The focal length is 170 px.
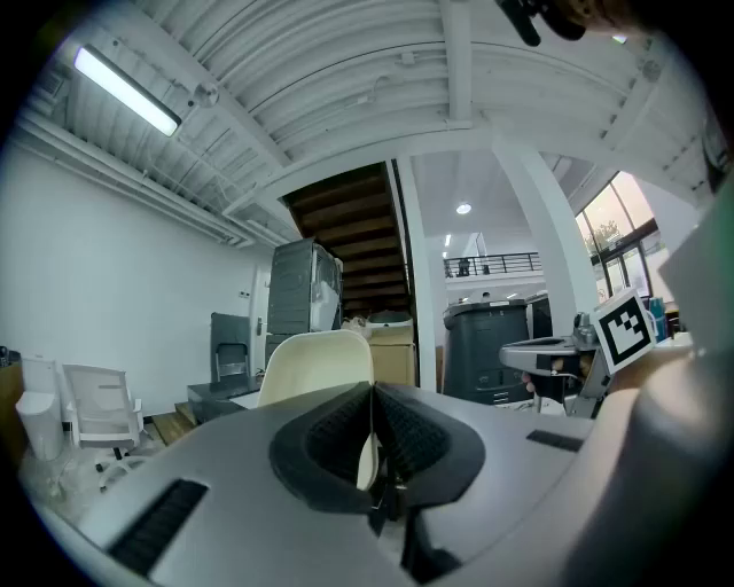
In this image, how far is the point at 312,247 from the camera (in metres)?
1.430

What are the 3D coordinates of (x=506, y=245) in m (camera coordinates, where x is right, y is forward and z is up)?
(4.866, 5.069, 1.742)

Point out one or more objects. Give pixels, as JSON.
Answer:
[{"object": "cream chair", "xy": [318, 364]}]

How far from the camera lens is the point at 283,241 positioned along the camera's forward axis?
2595mm

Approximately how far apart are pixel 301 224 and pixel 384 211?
1.093m

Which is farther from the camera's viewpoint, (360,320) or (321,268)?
(321,268)

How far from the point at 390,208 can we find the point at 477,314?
4.742 ft

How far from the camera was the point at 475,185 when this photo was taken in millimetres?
3300

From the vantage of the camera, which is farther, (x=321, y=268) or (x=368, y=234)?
(x=368, y=234)

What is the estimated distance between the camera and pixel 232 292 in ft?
7.742

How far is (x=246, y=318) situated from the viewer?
2431 millimetres

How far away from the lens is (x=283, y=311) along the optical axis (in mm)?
1391

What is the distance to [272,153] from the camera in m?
1.225

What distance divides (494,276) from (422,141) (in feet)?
17.610

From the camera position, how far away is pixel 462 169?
9.617 ft

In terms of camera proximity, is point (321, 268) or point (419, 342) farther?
point (321, 268)

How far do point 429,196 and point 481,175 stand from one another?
4.256 feet

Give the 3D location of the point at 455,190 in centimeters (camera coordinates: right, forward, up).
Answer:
(210.4, 356.1, 252.4)
